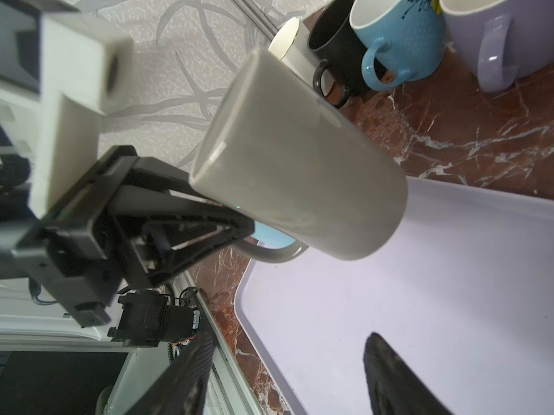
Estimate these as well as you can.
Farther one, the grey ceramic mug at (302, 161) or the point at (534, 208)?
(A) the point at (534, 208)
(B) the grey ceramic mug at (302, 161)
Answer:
A
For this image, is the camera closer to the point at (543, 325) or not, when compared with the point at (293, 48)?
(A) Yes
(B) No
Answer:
A
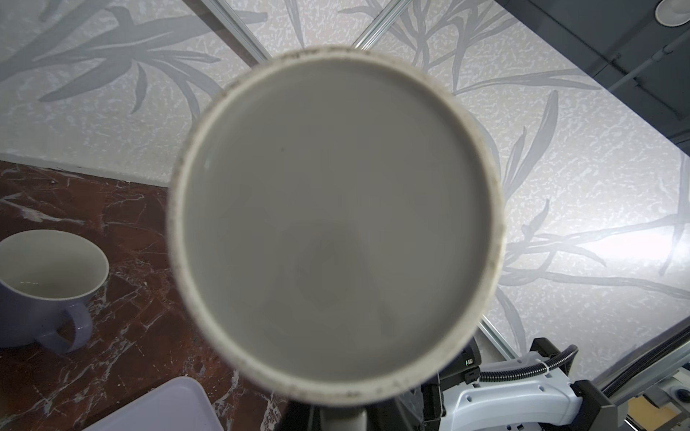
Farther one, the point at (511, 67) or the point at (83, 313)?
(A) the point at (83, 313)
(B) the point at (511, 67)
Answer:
B
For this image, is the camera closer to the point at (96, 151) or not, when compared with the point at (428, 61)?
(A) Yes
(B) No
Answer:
A
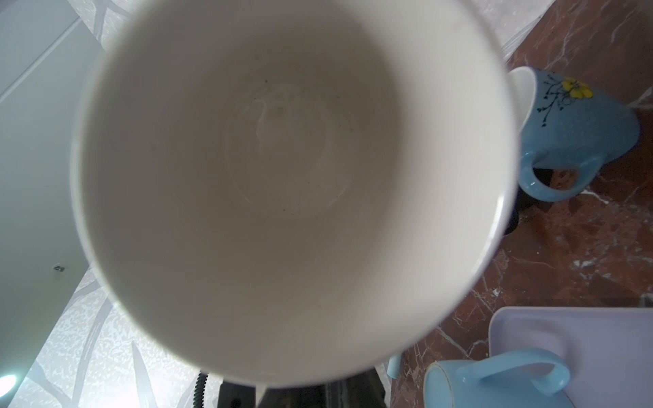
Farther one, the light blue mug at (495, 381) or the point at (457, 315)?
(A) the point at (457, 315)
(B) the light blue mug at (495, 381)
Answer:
A
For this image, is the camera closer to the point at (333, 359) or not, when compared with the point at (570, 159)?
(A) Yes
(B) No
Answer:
A
